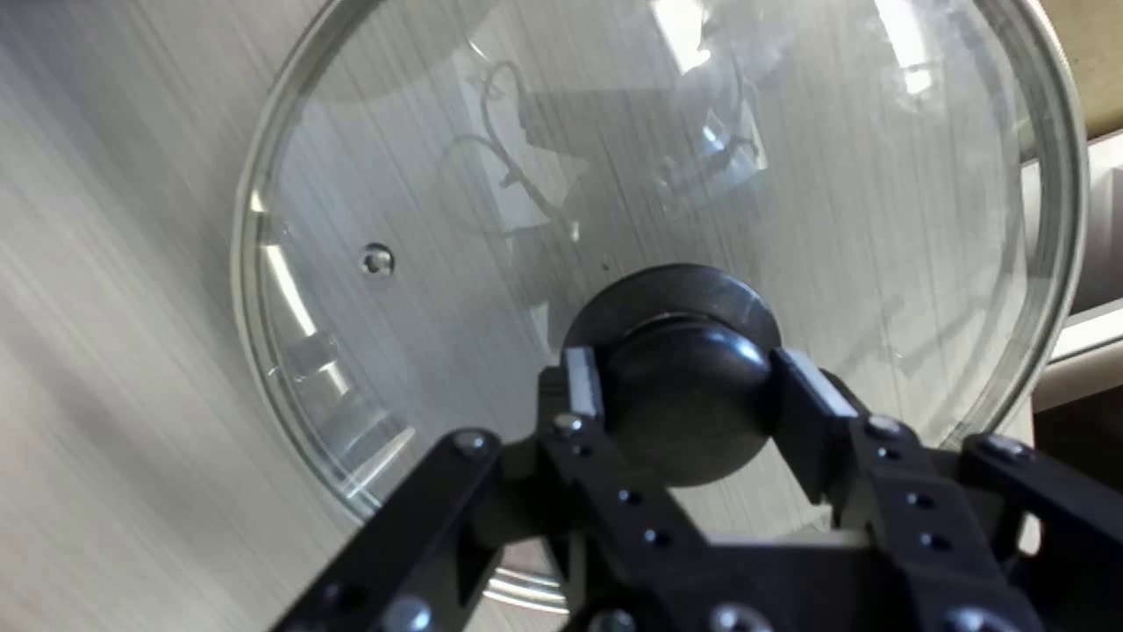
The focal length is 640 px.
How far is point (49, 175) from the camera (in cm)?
17.7
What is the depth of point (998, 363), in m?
0.209
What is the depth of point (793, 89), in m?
0.172
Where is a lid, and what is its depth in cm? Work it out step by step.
Position in the image: (516, 150)
Edge pixels: (234, 258), (1077, 258)
Apparent size = 1077 - 234 = 843 px
Real size ≈ 23.8 cm
Depth = focal length × real size / apparent size = 640 × 23.8 / 843 = 18.1 cm
